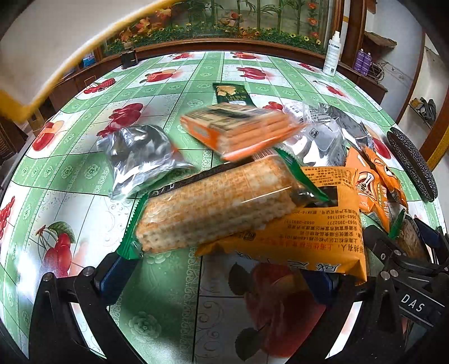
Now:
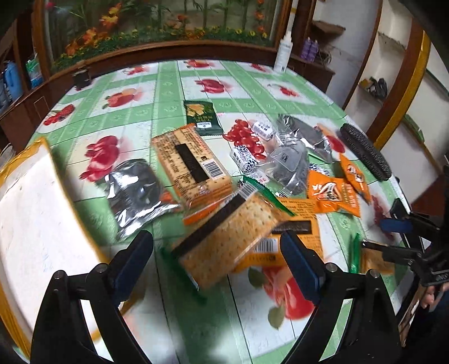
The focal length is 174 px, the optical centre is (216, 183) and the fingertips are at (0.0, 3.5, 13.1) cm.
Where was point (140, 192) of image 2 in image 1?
[146, 149]
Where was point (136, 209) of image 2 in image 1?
[138, 164]
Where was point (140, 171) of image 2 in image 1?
[150, 131]
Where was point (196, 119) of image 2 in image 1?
[228, 98]
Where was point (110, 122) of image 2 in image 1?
[142, 93]
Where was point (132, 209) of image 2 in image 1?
[133, 163]
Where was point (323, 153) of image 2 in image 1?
[366, 150]
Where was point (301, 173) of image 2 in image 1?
[335, 156]
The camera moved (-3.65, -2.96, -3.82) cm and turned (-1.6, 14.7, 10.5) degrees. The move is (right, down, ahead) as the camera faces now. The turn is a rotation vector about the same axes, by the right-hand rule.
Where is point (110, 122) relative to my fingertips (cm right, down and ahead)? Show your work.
In image 1: (142, 93)
Lens distortion: noticeable, but triangulation still works here
With the camera's turn undone = (142, 93) rotated by (1.6, -14.7, -10.5) degrees = (60, 92)
Parallax in x = 60 - 110 = -50 px
Pixels from centre = 60 - 216 = -156 px
Depth = (focal length × move right - pixels from centre × move ahead) / parallax = (174 × (-3.65) - (-156) × (-3.82)) / (-50) = (-635.1 - 595.92) / (-50) = -1231.02 / (-50) = 24.6 cm
Right of the camera ≈ -18.2 cm
Down from the camera ≈ -10.6 cm
Offset = (right, down, depth) - fingertips = (-18.2, -10.6, 24.6) - (0.0, 3.5, 13.1) = (-18.2, -14.1, 11.5) cm
Would the fingertips close on that exact spot? no
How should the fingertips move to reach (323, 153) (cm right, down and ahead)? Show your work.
In image 1: (366, 150)
Lens distortion: too large to triangulate
Depth ≈ 23.7 cm
Right of the camera ≈ 17.4 cm
Down from the camera ≈ -4.9 cm
Offset = (right, down, depth) - fingertips = (17.4, -4.9, 23.7) - (0.0, 3.5, 13.1) = (17.4, -8.4, 10.6) cm
Would the fingertips close on that exact spot? no
